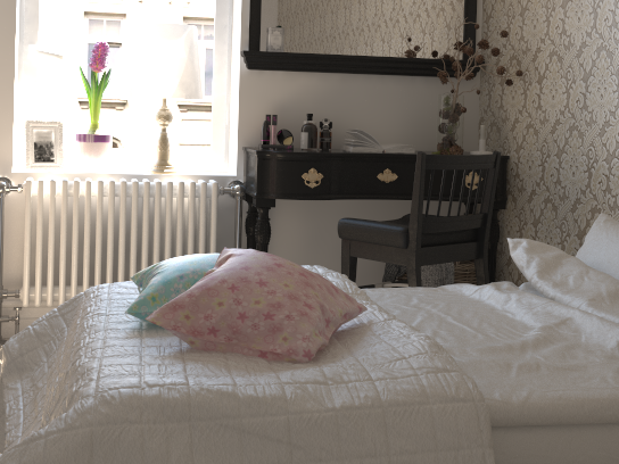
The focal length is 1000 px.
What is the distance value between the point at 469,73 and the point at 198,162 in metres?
1.30

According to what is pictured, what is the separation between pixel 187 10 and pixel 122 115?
0.56m

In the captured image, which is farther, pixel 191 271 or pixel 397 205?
pixel 397 205

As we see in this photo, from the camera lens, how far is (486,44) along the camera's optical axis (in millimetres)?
4080

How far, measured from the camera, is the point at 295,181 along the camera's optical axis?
4.04m

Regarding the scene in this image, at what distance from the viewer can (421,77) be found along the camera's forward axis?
14.9 ft

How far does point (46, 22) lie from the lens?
173 inches

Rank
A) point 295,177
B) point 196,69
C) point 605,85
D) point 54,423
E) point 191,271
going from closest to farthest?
point 54,423 < point 191,271 < point 605,85 < point 295,177 < point 196,69

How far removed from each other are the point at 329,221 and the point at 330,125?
17.3 inches

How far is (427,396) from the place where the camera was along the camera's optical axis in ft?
5.81

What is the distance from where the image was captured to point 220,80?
4581 millimetres

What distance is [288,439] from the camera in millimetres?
1709

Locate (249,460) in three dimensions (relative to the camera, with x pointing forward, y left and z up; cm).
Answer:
(170, 10, -37)

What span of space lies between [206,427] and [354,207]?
9.51 ft

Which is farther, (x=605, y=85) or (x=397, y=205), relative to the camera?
(x=397, y=205)

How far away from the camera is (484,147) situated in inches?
170

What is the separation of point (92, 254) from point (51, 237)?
0.83ft

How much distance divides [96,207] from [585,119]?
204 cm

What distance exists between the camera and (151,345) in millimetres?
2074

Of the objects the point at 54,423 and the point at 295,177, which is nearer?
the point at 54,423

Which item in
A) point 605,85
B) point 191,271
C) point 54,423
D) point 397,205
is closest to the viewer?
point 54,423

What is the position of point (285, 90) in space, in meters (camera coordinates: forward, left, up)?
(4.41, 0.11, 0.63)

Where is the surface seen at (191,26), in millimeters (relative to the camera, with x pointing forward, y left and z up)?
(4285, 511, 889)
